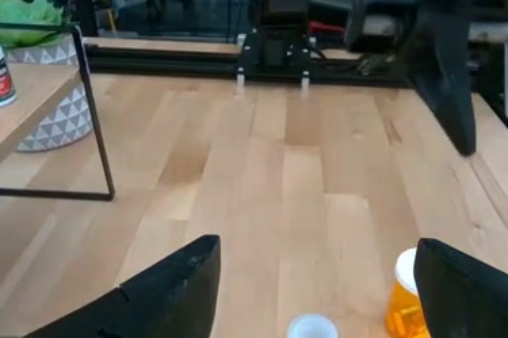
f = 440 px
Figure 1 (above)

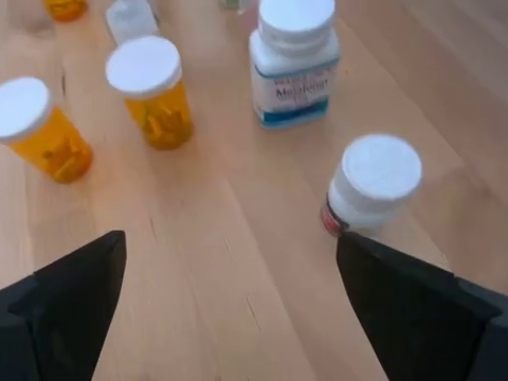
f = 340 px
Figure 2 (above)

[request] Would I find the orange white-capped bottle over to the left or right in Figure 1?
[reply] Right.
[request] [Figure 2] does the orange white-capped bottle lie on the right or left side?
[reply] Left.
